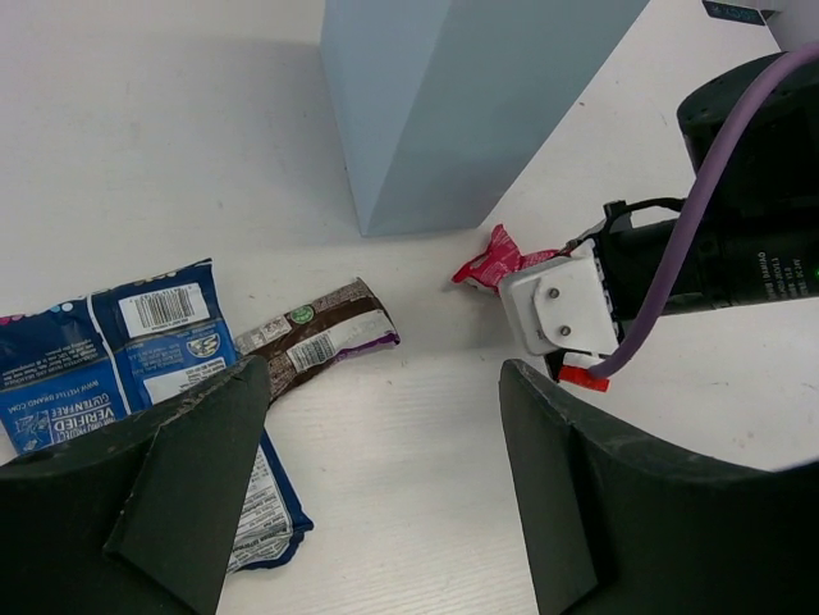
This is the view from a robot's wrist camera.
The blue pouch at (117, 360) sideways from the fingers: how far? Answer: Approximately 0.168 m left.
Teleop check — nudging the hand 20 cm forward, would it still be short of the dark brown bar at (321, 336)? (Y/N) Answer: N
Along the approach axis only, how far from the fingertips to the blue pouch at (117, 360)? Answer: 0.087 m in the pointing direction.
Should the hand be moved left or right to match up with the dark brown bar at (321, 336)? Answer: It's left for the dark brown bar at (321, 336).
